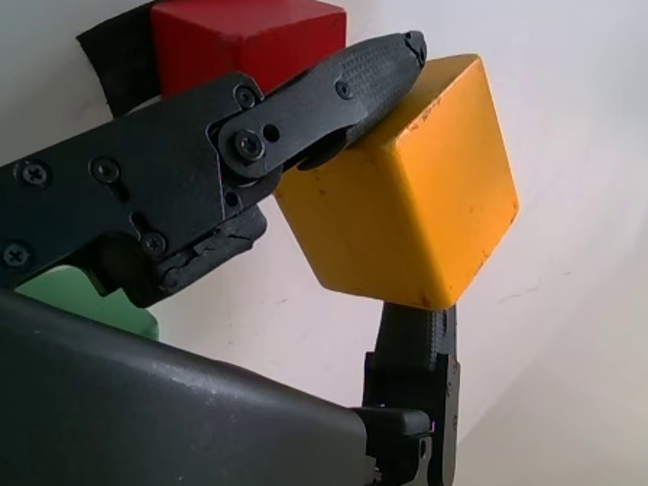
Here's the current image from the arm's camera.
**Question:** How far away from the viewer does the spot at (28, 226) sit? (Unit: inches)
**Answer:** 2.9 in from the camera.

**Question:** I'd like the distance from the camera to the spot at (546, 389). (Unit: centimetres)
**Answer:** Roughly 95.2 cm.

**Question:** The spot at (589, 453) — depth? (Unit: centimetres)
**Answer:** About 89.0 cm from the camera.

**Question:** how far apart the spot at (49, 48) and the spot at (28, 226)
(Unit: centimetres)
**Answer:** roughly 12.1 cm

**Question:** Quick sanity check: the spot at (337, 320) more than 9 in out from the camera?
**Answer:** Yes.

